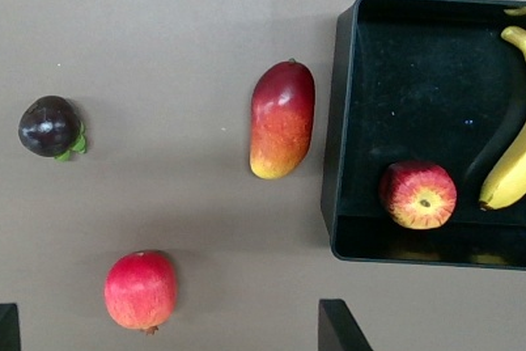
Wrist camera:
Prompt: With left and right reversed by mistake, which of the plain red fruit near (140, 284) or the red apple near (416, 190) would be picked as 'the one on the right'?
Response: the plain red fruit

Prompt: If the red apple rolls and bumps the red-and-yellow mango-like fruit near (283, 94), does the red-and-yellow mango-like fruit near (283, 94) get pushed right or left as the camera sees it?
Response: left

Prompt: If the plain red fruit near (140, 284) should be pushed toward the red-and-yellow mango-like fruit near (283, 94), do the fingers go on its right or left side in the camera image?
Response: left

